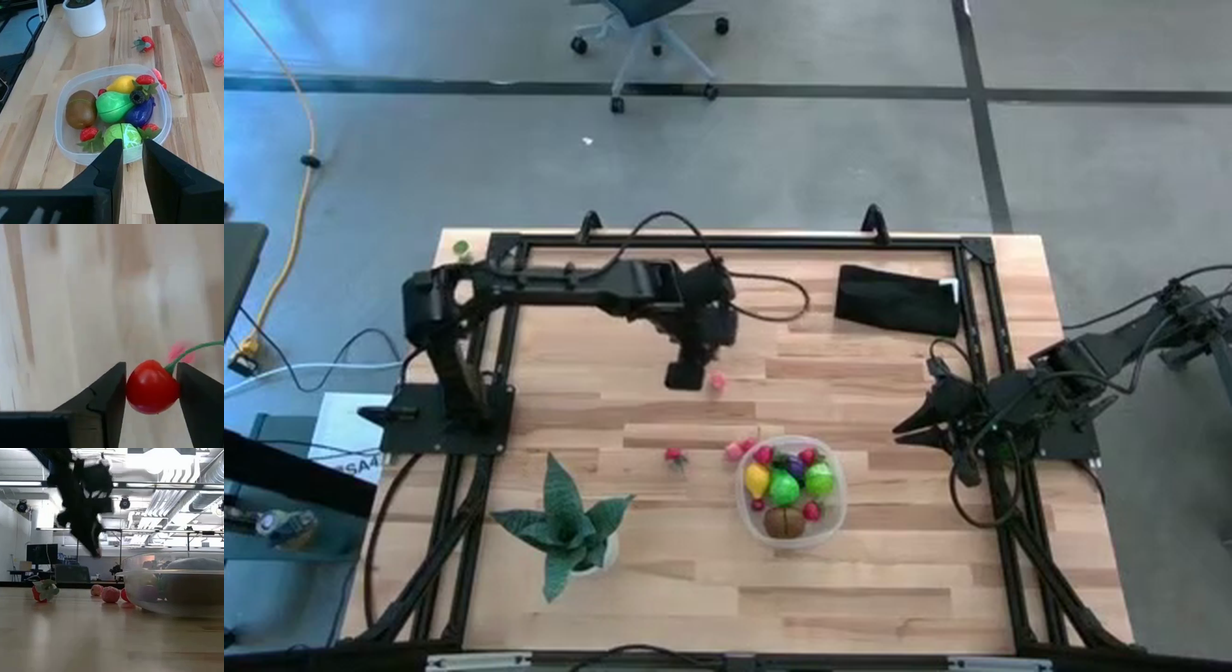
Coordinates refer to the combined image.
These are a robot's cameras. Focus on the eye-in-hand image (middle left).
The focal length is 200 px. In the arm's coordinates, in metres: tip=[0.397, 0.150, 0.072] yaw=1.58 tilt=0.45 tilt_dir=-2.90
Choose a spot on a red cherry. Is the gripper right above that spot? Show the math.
Red cherry: pixel (152, 387)
Spot straight below the gripper: (155, 372)
Offset right in the picture ≈ -0.001 m
Offset up in the picture ≈ -0.005 m
Picture right, in the arm's axes = (cos(yaw), sin(yaw)) = (cos(1.58), sin(1.58)) = (-0.009, 1.000)
Picture up, in the arm's axes = (-sin(yaw), cos(yaw)) = (-1.000, -0.009)
Move = offset right * picture right + offset up * picture up = -0.001 * (-0.009, 1.000) + (-0.005) * (-1.000, -0.009) = (0.005, -0.001) m
Target = tip + move = (0.397, 0.150) + (0.005, -0.001) = (0.402, 0.149) m
Distance to move = sqrt(0.005^2 + (-0.001)^2) = 0.005 m
Lined up (within 0.02 m)? 0.005 < 0.02, so yes
